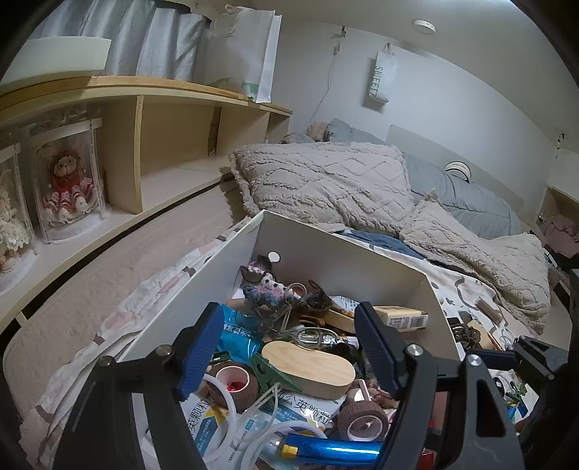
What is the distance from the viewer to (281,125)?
1144 mm

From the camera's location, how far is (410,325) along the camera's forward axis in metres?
0.224

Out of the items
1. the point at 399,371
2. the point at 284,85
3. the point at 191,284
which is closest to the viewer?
the point at 399,371

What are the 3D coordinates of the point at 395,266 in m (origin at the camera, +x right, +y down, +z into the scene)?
(0.154, 0.027, 0.288)

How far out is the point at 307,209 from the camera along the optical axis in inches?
19.75

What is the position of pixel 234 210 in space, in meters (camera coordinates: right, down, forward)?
(-0.133, -0.096, 0.548)

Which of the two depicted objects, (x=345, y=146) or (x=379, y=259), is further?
(x=345, y=146)

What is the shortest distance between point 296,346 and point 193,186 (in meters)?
0.516

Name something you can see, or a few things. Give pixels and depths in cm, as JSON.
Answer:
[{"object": "white box", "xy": [325, 249], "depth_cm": 30.4}, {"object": "wooden shelf", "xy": [173, 108], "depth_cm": 59.6}, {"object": "wooden oval case", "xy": [308, 365], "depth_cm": 17.8}, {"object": "fluffy beige blanket", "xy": [325, 180], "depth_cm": 57.9}]

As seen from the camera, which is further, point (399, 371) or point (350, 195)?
point (350, 195)

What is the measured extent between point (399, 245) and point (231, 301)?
0.483 m

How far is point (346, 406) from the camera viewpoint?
5.84 inches

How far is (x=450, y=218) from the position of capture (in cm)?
66.3

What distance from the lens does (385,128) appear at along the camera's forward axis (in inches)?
39.59

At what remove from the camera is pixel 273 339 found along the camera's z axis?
0.207 meters

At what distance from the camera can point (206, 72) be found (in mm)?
593

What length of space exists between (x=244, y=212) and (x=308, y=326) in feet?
1.255

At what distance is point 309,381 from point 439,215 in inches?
30.55
